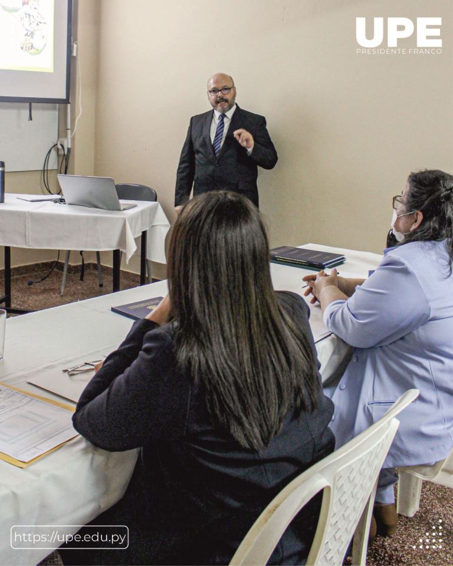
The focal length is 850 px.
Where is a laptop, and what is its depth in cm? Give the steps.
Location: (91, 192)
Edges: (58, 181), (136, 205)
Apparent size = sqrt((136 - 58)^2 + (205 - 181)^2) = 82 px
True size: about 43.4 cm
Depth = focal length * true size / apparent size = 850 * 43.4 / 82 = 449.9 cm
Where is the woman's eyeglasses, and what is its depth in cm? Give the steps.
Location: (81, 368)
Edges: (63, 371), (101, 361)
Apparent size = sqrt((101 - 63)^2 + (371 - 361)^2) = 39 px
True size: about 13.1 cm
Depth = focal length * true size / apparent size = 850 * 13.1 / 39 = 285.5 cm
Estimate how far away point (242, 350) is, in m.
2.492
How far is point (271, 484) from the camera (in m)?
2.518
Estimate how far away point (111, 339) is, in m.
2.988
